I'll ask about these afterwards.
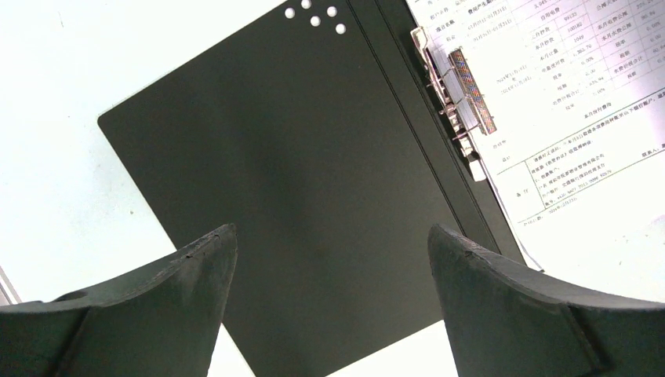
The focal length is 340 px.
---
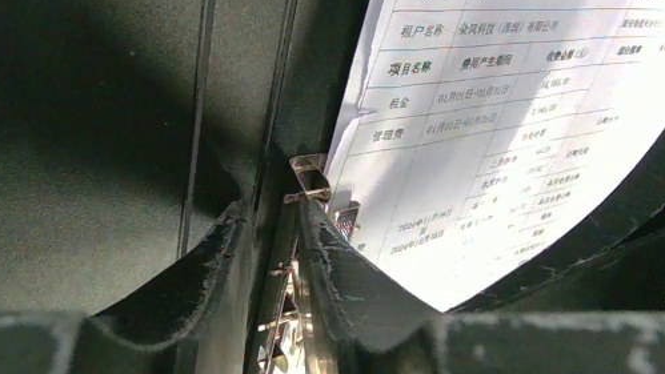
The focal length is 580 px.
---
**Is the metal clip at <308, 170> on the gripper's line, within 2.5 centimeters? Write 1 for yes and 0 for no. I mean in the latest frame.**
1

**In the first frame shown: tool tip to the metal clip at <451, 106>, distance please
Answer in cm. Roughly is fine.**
Estimated at 18 centimeters.

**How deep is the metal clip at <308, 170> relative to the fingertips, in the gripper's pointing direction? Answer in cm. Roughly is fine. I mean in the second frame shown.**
Roughly 1 centimeter.

